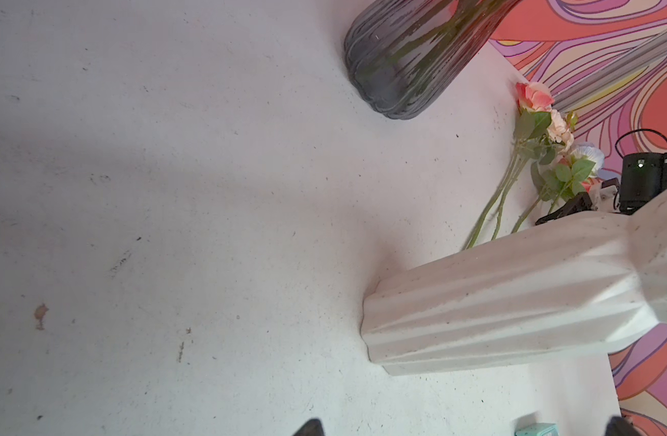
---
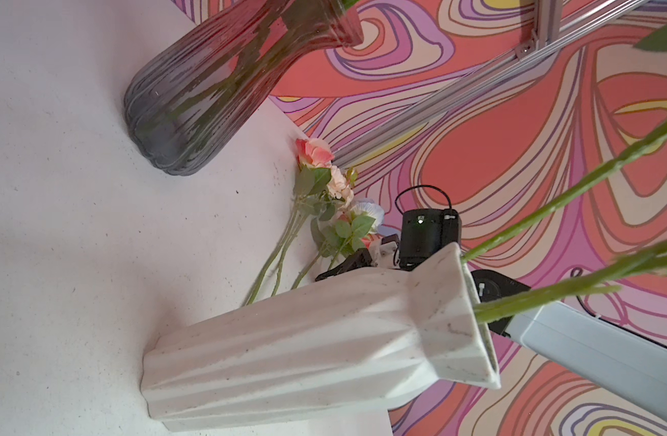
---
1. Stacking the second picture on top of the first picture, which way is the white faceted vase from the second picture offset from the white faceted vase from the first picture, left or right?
left
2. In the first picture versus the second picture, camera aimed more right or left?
left
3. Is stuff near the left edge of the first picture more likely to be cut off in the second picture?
yes
